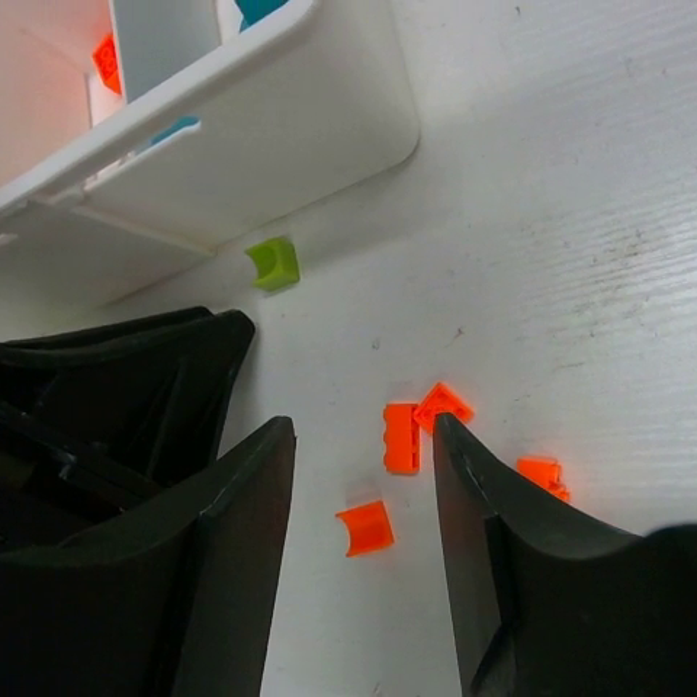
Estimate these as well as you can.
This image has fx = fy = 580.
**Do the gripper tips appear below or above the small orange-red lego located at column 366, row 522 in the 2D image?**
above

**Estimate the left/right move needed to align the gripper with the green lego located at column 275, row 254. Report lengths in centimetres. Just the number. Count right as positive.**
-3.7

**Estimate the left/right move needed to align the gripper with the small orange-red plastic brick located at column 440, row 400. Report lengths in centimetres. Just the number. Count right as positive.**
+2.5

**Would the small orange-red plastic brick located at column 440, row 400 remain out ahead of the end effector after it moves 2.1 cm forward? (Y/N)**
Y

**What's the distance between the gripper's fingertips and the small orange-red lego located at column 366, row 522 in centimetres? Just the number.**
7.1

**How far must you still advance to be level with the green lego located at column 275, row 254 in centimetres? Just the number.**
9.5

